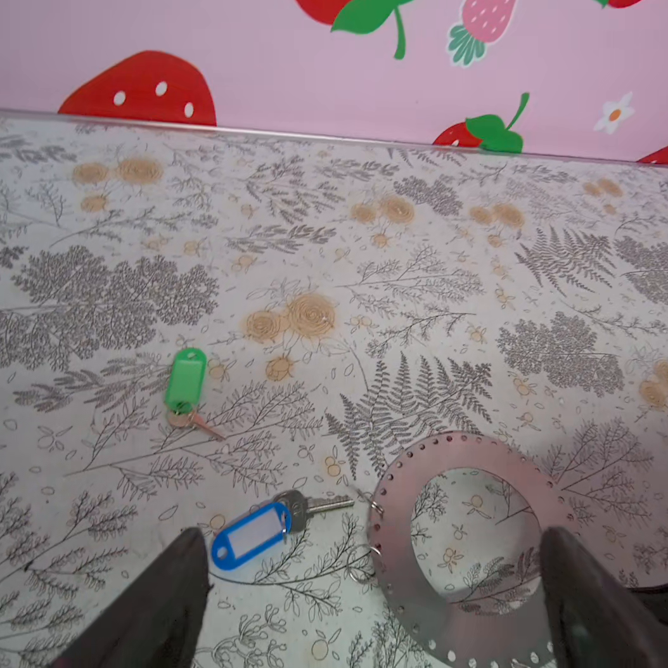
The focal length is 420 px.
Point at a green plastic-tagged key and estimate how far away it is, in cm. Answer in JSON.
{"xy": [186, 381], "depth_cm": 30.4}
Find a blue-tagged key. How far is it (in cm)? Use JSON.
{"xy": [258, 529], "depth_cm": 26.3}
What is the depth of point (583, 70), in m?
0.577
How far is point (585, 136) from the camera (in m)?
0.666
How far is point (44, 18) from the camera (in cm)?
38.9
